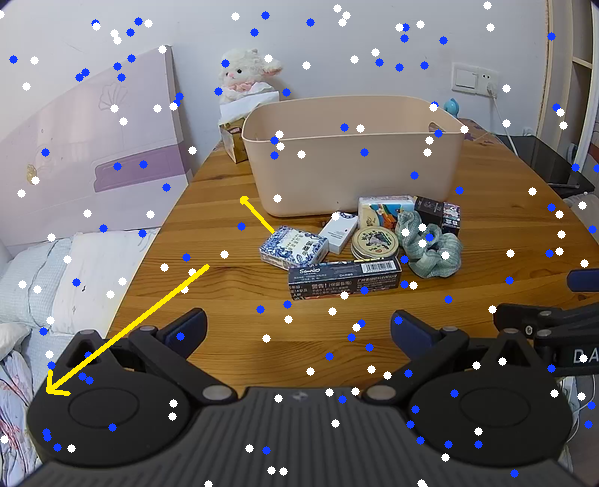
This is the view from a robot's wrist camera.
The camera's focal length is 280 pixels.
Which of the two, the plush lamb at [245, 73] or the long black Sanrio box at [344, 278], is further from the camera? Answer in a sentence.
The plush lamb sits farther back.
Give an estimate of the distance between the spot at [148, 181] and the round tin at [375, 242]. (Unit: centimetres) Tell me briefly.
Around 71.8 cm, point to point.
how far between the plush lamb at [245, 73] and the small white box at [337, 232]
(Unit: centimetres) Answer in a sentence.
The distance is about 47.7 cm.
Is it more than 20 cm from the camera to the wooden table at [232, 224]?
Yes.
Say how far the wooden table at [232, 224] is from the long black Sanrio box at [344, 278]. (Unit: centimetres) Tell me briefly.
roughly 19.2 cm
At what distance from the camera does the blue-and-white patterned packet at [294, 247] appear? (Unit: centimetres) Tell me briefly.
Approximately 30.2 cm.
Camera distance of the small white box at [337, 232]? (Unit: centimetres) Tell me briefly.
Depth: 32.4 cm.
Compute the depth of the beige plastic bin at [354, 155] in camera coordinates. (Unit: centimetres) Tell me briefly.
Looks like 29.7 cm.
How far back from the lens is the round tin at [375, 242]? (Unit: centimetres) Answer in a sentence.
I'd estimate 29.6 cm.
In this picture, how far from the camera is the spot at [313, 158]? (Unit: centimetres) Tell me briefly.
About 30.0 cm from the camera.
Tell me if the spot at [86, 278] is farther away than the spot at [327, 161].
Yes.
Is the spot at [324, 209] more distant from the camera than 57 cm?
No.
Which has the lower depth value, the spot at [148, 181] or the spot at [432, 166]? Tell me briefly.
Closer: the spot at [432, 166]
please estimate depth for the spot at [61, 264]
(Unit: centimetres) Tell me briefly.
Roughly 77.7 cm from the viewpoint.
